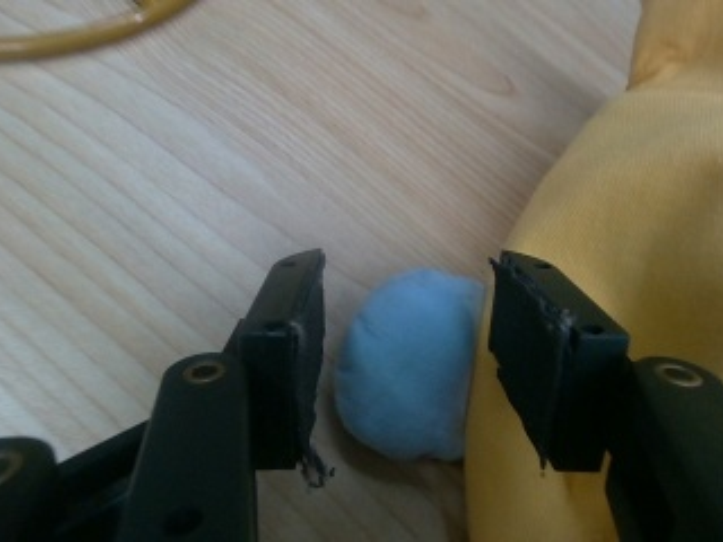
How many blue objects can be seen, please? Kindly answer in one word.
One

Let me know whether pixel (220, 211) is farther from the camera than 0.06 metres. True or false?
True.

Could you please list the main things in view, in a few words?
Black gripper jaws, soft blue object, yellow fabric item, curved yellow bar, wooden surface

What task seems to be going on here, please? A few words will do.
Grasping the soft blue object

Am I right that the small blue ball at (407, 362) is closer to the camera than pixel (489, 138), or not? True or false?
True.

